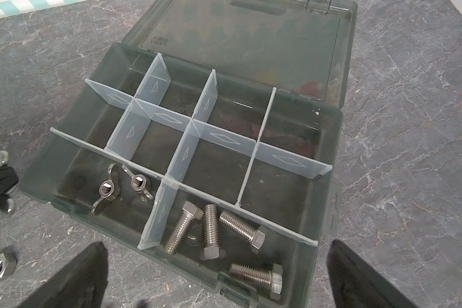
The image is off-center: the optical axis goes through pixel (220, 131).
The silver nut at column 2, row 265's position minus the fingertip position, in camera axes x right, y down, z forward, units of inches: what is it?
(-9.3, 3.6, 6.2)
